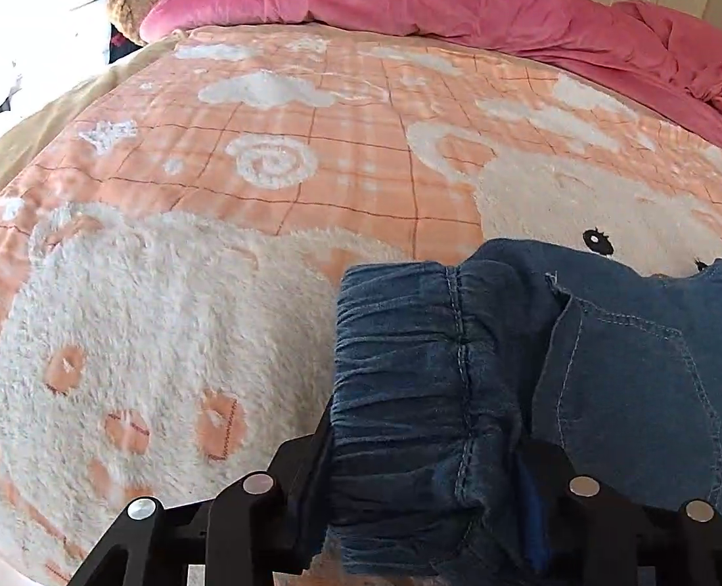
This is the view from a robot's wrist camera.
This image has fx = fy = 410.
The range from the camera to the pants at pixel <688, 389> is 141 mm.
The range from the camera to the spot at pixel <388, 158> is 288 mm.
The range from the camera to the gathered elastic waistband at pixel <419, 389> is 104 mm.
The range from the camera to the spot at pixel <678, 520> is 52 mm.
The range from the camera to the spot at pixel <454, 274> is 128 mm.
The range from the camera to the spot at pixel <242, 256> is 199 mm.
